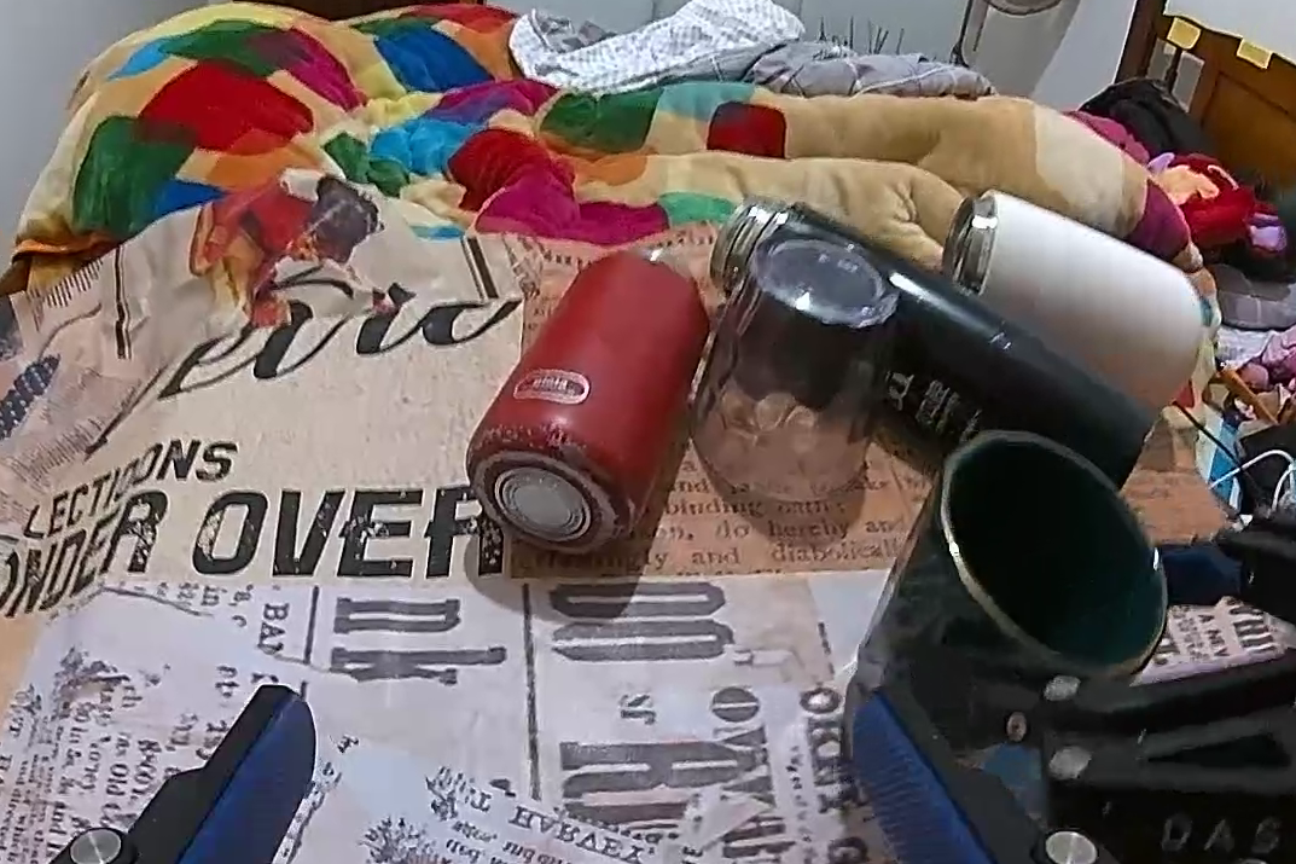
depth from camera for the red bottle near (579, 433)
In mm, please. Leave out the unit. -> 215
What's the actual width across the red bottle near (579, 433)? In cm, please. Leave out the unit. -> 6
